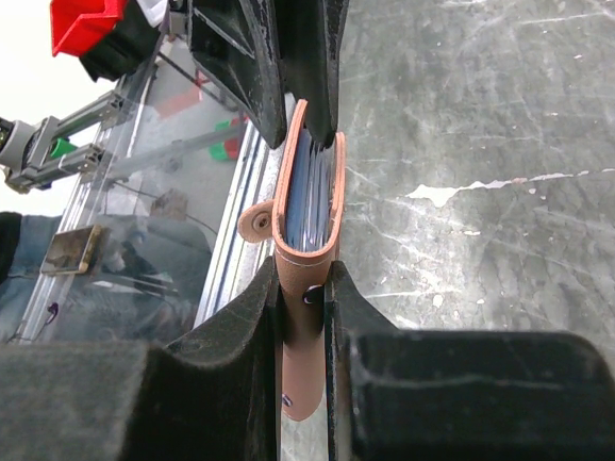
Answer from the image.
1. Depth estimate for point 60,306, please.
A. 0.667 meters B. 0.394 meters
A.
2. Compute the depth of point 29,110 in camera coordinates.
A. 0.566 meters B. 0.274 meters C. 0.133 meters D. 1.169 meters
D.
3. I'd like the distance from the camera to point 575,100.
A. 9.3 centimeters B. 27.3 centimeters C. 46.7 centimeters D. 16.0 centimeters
B.
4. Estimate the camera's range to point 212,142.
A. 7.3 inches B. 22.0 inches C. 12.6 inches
B.
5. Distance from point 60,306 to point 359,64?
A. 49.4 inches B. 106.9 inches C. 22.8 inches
C.
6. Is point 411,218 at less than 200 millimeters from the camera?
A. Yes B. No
B.
